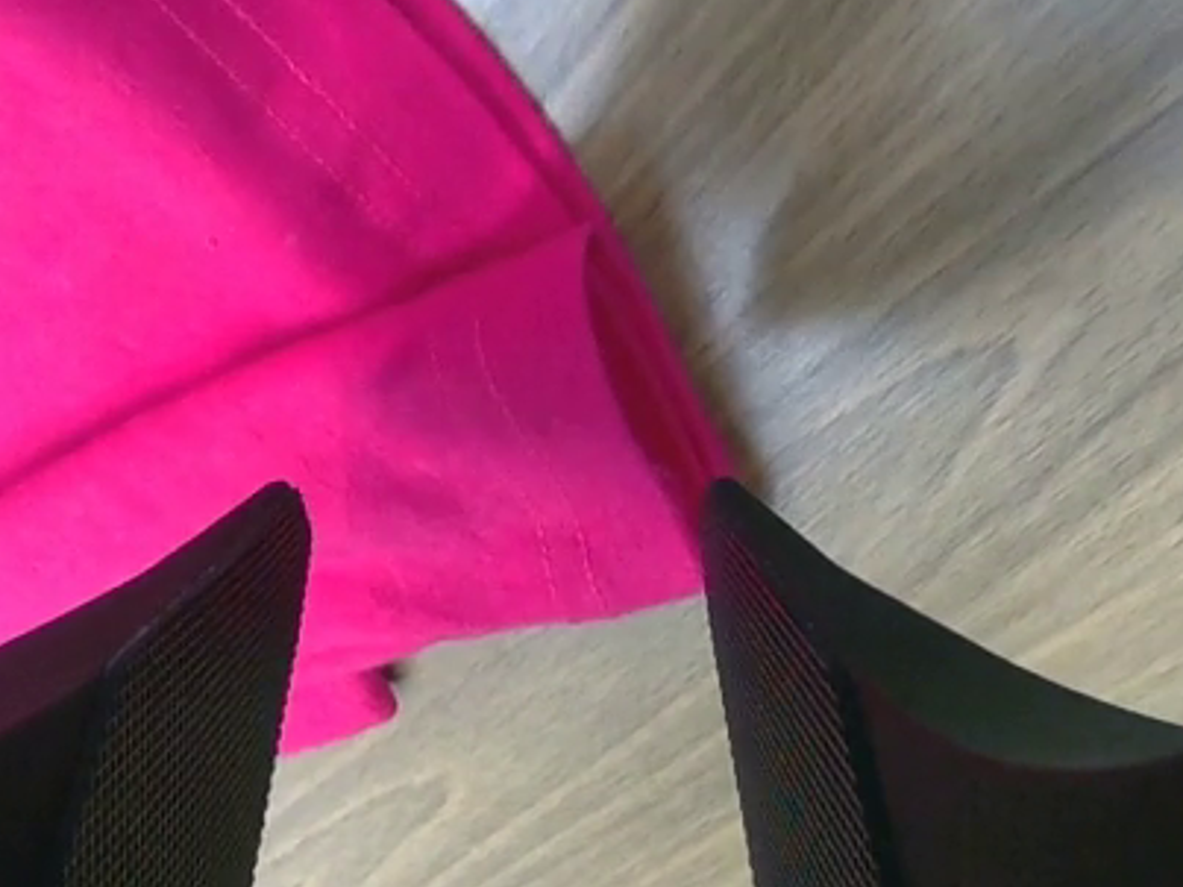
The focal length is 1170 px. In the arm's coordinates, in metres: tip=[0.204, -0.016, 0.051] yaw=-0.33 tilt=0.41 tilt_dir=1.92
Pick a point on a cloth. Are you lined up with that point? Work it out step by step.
Cloth: at (68, 192)
Where the gripper would land: (532, 441)
Offset right in the image ≈ -0.064 m
Offset up in the image ≈ 0.033 m
Image right, in the arm's axes = (cos(yaw), sin(yaw)) = (cos(-0.33), sin(-0.33)) = (0.946, -0.324)
Image up, in the arm's axes = (-sin(yaw), cos(yaw)) = (0.324, 0.946)
Move = offset right × image right + offset up × image up = -0.064 × (0.946, -0.324) + 0.033 × (0.324, 0.946) = (-0.050, 0.052) m
New position = tip + move = (0.204, -0.016) + (-0.050, 0.052) = (0.154, 0.036) m
Distance to move = √((-0.050)² + 0.052²) = 0.072 m
Lined up (within 0.02 m)? 0.072 ≥ 0.02, so no
